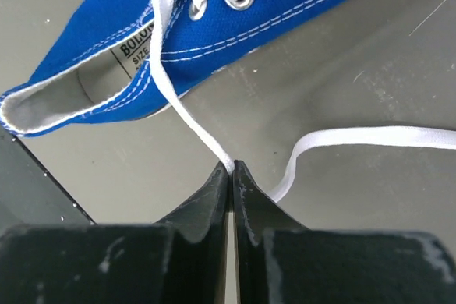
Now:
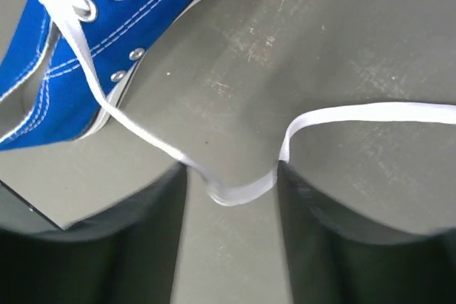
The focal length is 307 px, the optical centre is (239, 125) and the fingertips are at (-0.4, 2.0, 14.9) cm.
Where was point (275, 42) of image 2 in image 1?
[392, 68]
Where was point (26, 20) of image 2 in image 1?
out of view
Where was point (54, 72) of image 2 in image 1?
[166, 56]
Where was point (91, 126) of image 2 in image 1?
[156, 111]
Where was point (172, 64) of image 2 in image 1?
[261, 62]
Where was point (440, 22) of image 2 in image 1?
out of view
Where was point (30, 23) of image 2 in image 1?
out of view
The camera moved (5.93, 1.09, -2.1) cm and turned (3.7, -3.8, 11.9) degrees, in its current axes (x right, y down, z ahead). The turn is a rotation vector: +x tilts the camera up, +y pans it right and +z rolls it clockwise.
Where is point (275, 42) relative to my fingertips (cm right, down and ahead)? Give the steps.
Same point in image 1: (392, 68)
Lens distortion: small
With the camera's turn undone = (392, 68) rotated by (-3.7, 3.8, -11.9) degrees = (402, 54)
Disparity in x = 402 − 275 = 127 px
Pixels from centre = 402 − 239 = 163 px
Depth = (focal length × move right − pixels from centre × move ahead) / disparity = (307 × 5.93 − 163 × (-2.1)) / 127 = (1820.51 − (-342.3)) / 127 = 2162.81 / 127 = 17.0 cm
Right of the camera = (x − centre x) × depth / focal length = (275 − 239) × 17.0 / 307 = 2.0 cm
Down from the camera = (y − centre y) × depth / focal length = (42 − 125) × 17.0 / 307 = -4.6 cm
From the fingertips = (right, down, depth) − fingertips = (2.0, -4.6, 17.0) − (-0.4, 2.0, 14.9) = (2.4, -6.6, 2.1) cm
Would the fingertips close on that exact spot? no
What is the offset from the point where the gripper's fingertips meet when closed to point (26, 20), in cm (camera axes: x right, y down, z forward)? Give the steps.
Same point in image 1: out of view, so can't triangulate
Estimated depth ≈ 16.8 cm
Right of the camera ≈ -11.9 cm
Down from the camera ≈ -5.8 cm
From the fingertips = (right, down, depth) − fingertips = (-11.9, -5.8, 16.8) − (-0.4, 2.0, 14.9) = (-11.5, -7.8, 1.9) cm
Would the fingertips close on that exact spot? no
